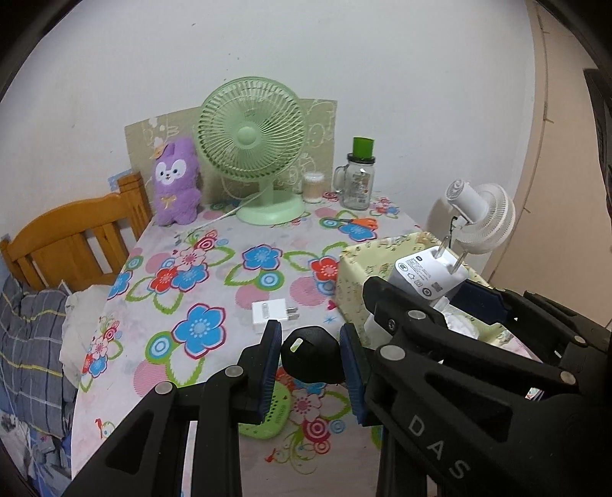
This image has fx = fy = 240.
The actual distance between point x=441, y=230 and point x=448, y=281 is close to 97.7 cm.
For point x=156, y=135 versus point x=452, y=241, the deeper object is point x=452, y=241.
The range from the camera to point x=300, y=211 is 55.7 cm.
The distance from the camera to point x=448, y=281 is 10.4 cm.
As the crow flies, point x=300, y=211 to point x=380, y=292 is 47.5 cm.
